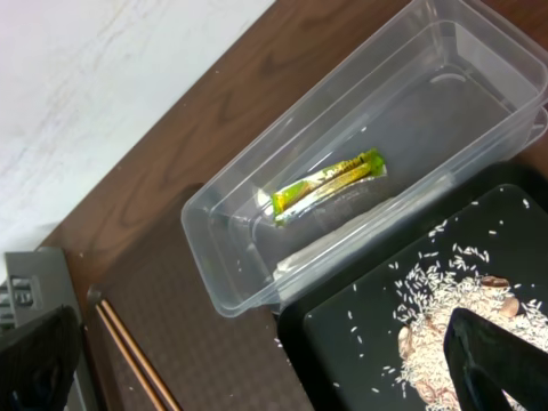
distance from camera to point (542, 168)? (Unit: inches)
12.6
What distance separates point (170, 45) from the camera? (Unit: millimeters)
494
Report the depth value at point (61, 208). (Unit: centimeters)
65.7
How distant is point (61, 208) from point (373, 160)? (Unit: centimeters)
56.7
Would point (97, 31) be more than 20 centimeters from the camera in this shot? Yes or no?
yes
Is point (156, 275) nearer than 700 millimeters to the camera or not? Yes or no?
yes
